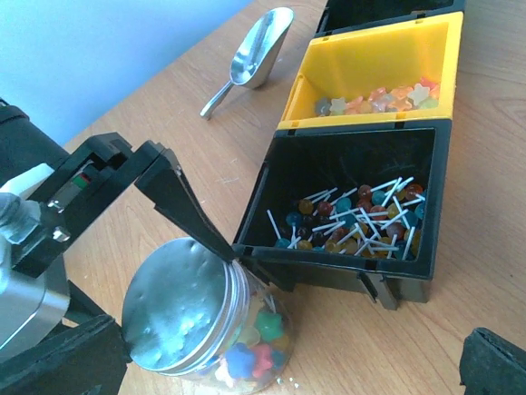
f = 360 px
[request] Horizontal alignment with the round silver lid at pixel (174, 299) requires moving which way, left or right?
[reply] left
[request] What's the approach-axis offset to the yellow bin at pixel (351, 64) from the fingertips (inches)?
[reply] 12.7
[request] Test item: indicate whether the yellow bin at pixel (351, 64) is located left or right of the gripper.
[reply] right
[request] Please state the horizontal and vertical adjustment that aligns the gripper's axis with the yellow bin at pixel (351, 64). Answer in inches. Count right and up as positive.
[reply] 2.2, 2.2
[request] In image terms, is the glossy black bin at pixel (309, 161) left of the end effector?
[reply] no
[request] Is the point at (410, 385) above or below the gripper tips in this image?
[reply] below
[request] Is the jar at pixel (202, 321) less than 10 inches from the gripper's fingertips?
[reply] yes
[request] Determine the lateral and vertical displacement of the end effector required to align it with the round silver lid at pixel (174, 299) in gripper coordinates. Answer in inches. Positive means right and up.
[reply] -2.9, -2.6
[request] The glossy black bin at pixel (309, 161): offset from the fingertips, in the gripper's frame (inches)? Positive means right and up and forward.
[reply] 0.5, -0.9, 9.6
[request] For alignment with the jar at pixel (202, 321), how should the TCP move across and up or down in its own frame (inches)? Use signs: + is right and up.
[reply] -2.1, -2.7
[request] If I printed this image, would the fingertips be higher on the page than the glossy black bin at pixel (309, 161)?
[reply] no
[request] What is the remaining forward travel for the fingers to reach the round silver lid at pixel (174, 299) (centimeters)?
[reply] 10.0
